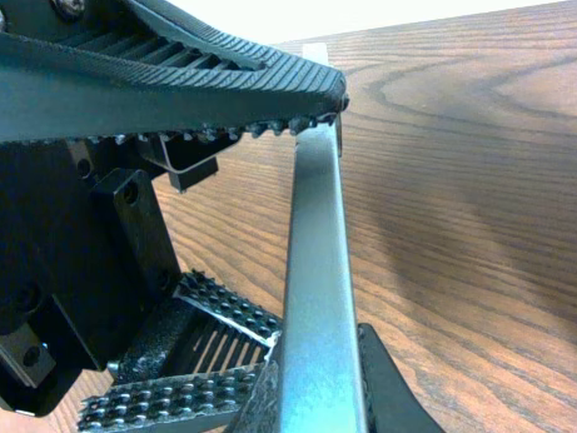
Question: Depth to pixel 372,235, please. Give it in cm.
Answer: 31.3 centimetres

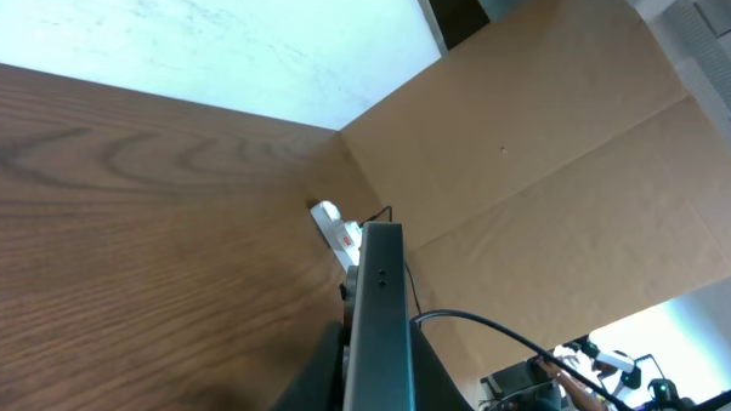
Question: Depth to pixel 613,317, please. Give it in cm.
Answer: 94.3 centimetres

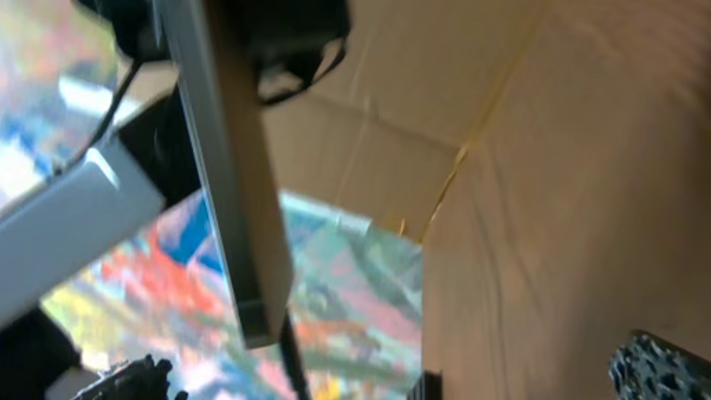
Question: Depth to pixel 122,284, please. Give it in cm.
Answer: 107.1 centimetres

